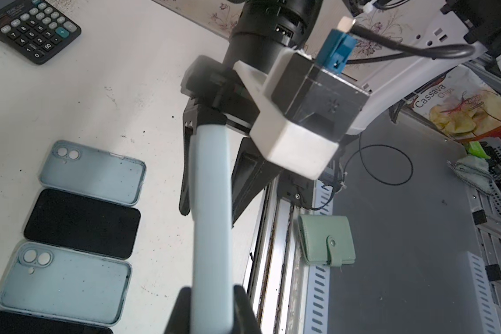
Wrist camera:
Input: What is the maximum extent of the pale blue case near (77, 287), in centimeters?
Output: It's about 15.0 cm long.
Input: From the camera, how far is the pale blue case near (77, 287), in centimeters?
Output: Roughly 39.2 cm.
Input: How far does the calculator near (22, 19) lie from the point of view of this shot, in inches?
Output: Around 21.6 in.
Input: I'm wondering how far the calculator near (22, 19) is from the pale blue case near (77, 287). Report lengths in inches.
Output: I get 17.9 in.
